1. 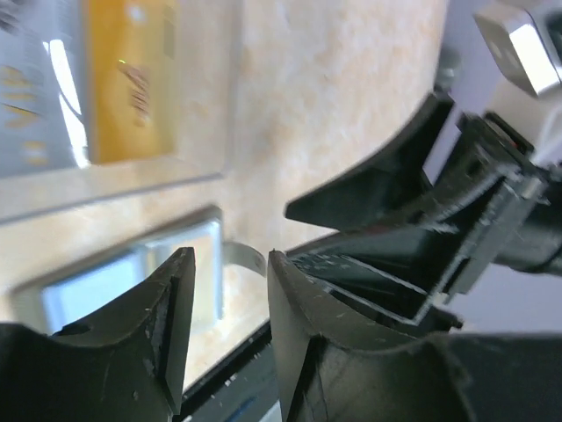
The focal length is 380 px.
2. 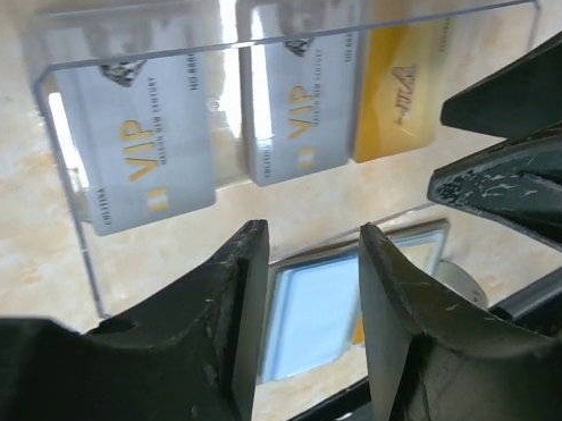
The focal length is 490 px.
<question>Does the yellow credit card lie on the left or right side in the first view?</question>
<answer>Left</answer>
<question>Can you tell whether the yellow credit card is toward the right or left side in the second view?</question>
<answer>Right</answer>
